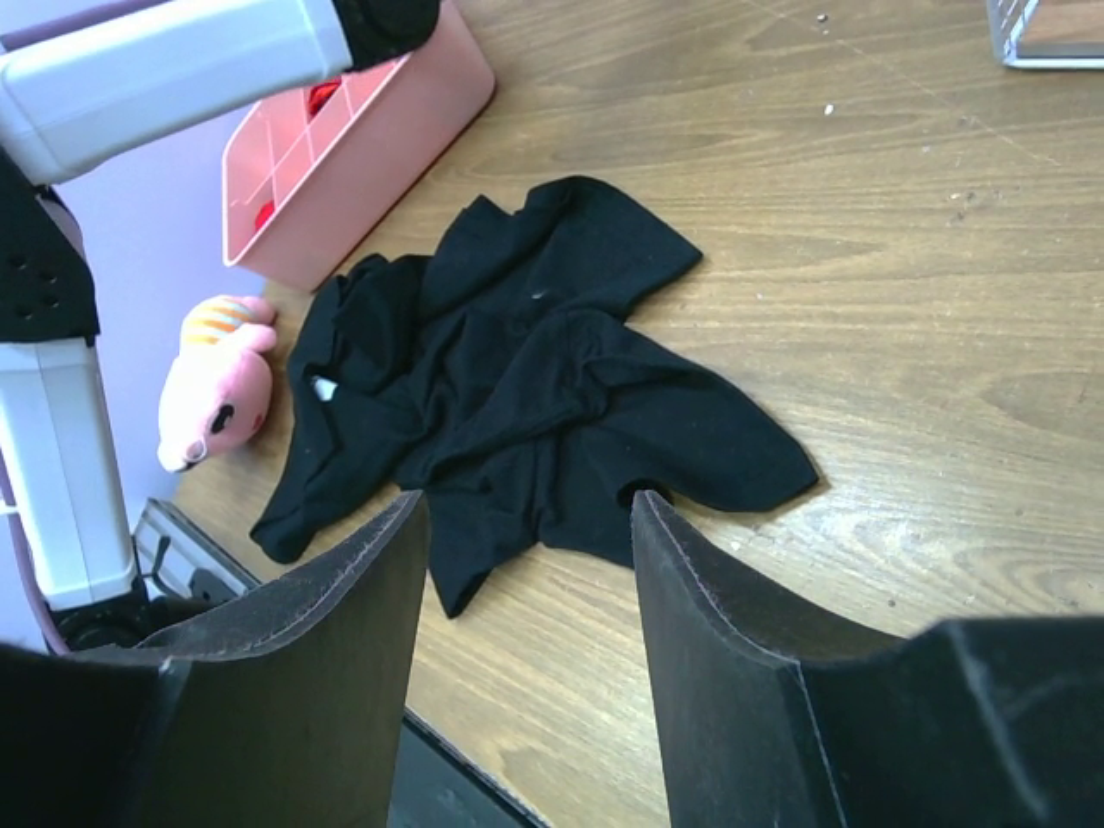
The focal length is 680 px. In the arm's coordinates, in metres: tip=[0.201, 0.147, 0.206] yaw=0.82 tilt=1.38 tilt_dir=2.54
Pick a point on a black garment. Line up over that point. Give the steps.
Black garment: at (501, 392)
Spot straight below the gripper: (827, 621)
Offset right in the image ≈ -0.149 m
Offset up in the image ≈ 0.142 m
Image right, in the arm's axes = (cos(yaw), sin(yaw)) = (cos(0.82), sin(0.82)) = (0.682, 0.731)
Image up, in the arm's axes = (-sin(yaw), cos(yaw)) = (-0.731, 0.682)
Move = offset right × image right + offset up × image up = -0.149 × (0.682, 0.731) + 0.142 × (-0.731, 0.682) = (-0.205, -0.012) m
New position = tip + move = (0.201, 0.147) + (-0.205, -0.012) = (-0.004, 0.135) m
Length of the move = √((-0.205)² + (-0.012)²) = 0.205 m
Lined up to begin with (within 0.02 m)? 0.205 ≥ 0.02, so no
